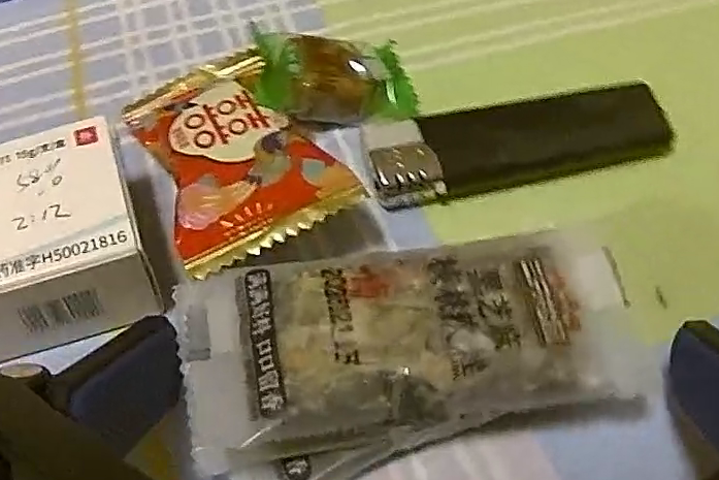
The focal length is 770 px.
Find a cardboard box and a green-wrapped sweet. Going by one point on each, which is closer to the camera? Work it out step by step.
Cardboard box: pixel (3, 252), depth ≈ 13.6 cm
Green-wrapped sweet: pixel (319, 80), depth ≈ 18.8 cm
Comparison: 13.6 < 18.8
Answer: cardboard box
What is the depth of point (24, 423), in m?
0.08
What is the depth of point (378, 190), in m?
0.18
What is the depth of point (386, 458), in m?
0.15
